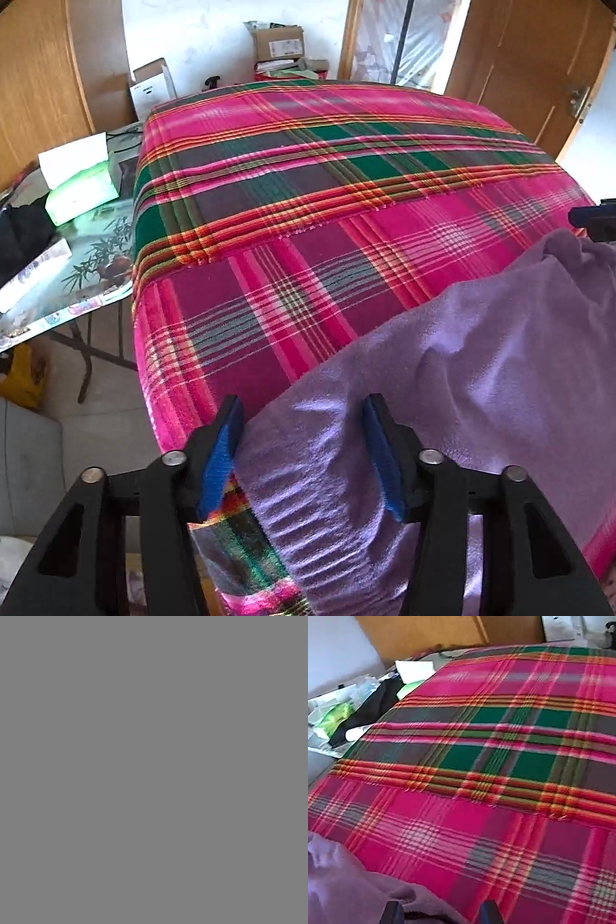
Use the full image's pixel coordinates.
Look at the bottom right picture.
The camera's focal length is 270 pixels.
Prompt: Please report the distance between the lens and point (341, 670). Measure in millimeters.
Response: 1419 mm

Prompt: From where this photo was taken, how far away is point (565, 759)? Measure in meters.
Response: 0.237 m

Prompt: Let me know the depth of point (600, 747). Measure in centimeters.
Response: 23.4 cm

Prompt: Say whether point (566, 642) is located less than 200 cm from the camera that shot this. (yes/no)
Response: yes

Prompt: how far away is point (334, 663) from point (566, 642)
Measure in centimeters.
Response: 121.3 cm

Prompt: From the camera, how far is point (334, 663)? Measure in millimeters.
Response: 1372 mm

